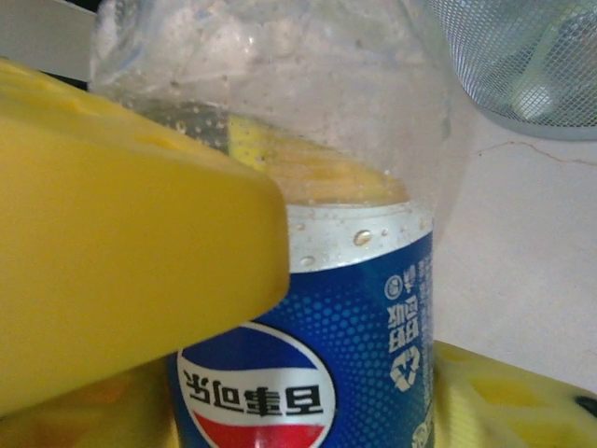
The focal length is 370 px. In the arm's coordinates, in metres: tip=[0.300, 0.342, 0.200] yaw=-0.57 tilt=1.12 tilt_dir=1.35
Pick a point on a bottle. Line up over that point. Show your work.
Bottle: at (337, 341)
Spot straight below the gripper: (475, 406)
Gap right in the image ≈ 0.025 m (as if seen from straight overhead; perspective puts the point's pixel left of the landing spot)
Gap up in the image ≈ -0.005 m (as if seen from straight overhead; perspective puts the point's pixel above the landing spot)
Image right, in the arm's axes = (cos(yaw), sin(yaw)) = (cos(-0.57), sin(-0.57)) = (0.842, -0.540)
Image up, in the arm's axes = (-sin(yaw), cos(yaw)) = (0.540, 0.842)
Move = gap right * image right + gap up * image up = 0.025 * (0.842, -0.540) + (-0.005) * (0.540, 0.842) = (0.018, -0.018) m
Target = tip + move = (0.300, 0.342) + (0.018, -0.018) = (0.318, 0.324) m
Distance to move = sqrt(0.018^2 + (-0.018)^2) = 0.025 m
Lined up already (within 0.02 m)? 0.025 >= 0.02, so no
